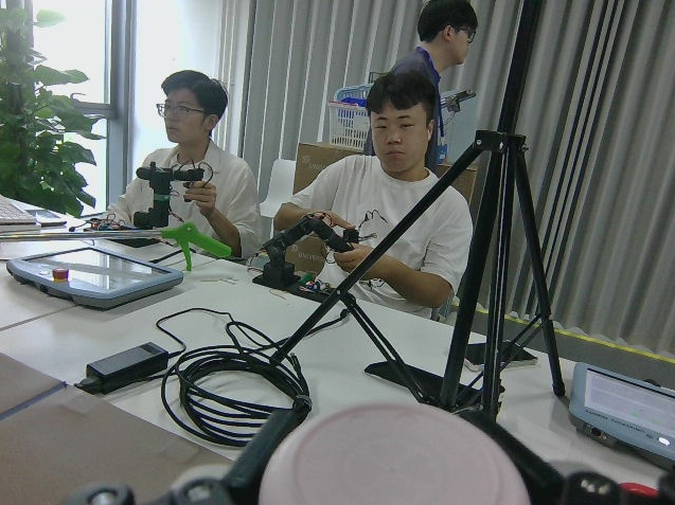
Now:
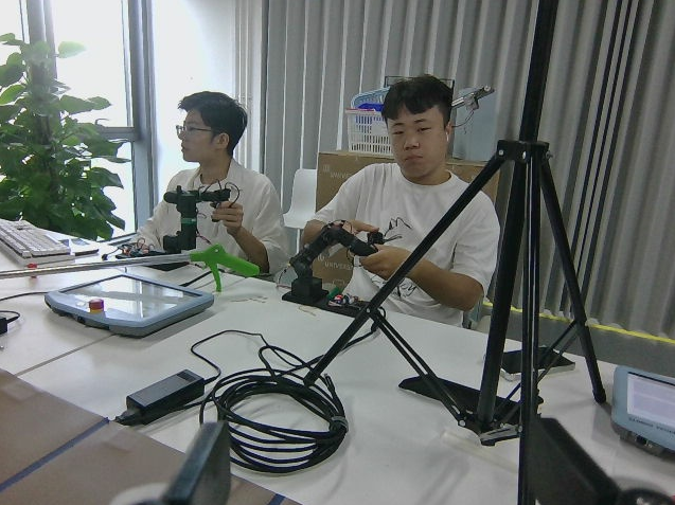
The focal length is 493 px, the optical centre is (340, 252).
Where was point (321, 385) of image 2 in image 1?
[287, 365]
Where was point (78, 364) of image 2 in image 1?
[38, 332]
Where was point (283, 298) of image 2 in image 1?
[254, 280]
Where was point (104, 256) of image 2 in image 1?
[71, 229]
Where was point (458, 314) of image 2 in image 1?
[427, 310]
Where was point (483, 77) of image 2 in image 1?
[466, 82]
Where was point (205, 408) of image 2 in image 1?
[167, 380]
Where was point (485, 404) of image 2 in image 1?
[448, 389]
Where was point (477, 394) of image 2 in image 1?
[440, 380]
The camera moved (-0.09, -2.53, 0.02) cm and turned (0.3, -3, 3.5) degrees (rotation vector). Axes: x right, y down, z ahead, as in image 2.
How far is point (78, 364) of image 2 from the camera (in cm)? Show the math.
Same point in image 1: (38, 332)
Lens distortion: small
Corrected for the turn = (38, 332) rotated by (-0.3, 3, -3.5) degrees = (77, 349)
Disparity in y = 349 - 364 = -15 px
Pixels from centre = 349 - 252 = 97 px
Depth = (focal length * move down - pixels from centre * move ahead) / disparity = (493 * (-2.53) - 97 * 0.02) / (-15) = (-1247.29 - 1.94) / (-15) = -1249.23 / (-15) = 83.3 cm
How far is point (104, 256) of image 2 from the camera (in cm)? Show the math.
Same point in image 1: (71, 229)
Lens distortion: small
Corrected for the turn = (71, 229) rotated by (-0.3, 3, -3.5) degrees = (103, 247)
Disparity in y = 247 - 256 = -9 px, too small to triangulate
Depth ~ 139.5 cm
